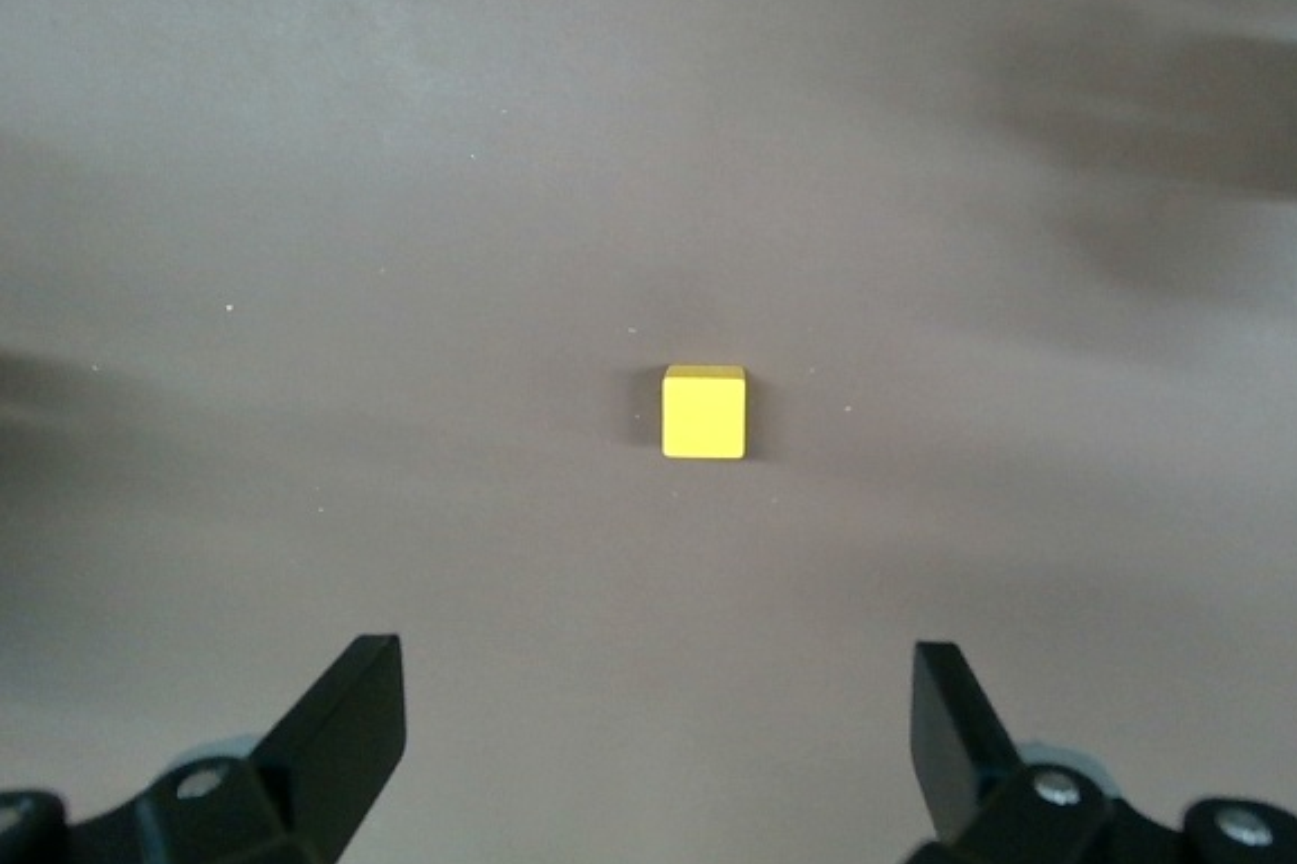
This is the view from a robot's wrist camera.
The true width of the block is 2 in.
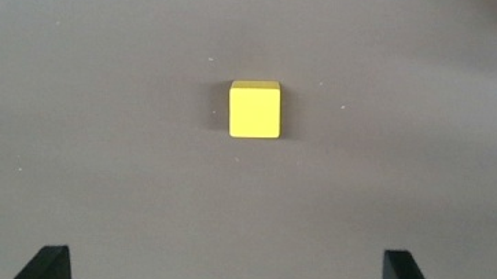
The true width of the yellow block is 2 in.
